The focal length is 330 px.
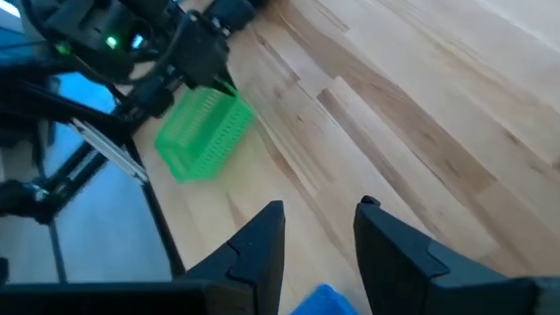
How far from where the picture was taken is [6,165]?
8.392 ft

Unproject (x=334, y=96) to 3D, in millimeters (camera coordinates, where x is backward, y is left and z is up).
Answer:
(-448, -76, 84)

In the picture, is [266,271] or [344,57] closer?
[266,271]

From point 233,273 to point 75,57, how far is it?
0.321m

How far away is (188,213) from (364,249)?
462 mm

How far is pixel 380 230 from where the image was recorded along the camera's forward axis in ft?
0.265

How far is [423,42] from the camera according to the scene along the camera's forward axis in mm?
406

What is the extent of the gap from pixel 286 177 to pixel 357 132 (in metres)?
0.113

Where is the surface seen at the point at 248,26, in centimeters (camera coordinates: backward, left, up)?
(-56.0, 5.4, 22.4)

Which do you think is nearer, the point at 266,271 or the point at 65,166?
the point at 266,271

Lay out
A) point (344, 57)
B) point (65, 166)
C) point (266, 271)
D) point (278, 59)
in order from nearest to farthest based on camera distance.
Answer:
point (266, 271)
point (344, 57)
point (278, 59)
point (65, 166)

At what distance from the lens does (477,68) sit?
14.43 inches

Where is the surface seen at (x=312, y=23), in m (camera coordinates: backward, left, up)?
(-0.497, -0.050, 0.205)

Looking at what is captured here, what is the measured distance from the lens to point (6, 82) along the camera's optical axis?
1.497 feet

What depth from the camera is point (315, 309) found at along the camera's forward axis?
0.354m

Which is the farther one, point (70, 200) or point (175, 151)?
point (70, 200)

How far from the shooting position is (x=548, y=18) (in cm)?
34.5

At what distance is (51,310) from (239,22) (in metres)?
0.434

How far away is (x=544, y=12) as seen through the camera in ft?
1.141

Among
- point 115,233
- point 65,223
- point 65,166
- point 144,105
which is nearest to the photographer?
point 144,105

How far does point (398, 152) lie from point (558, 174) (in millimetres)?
154

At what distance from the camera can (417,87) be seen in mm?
395

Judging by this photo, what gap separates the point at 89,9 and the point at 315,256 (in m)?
0.350
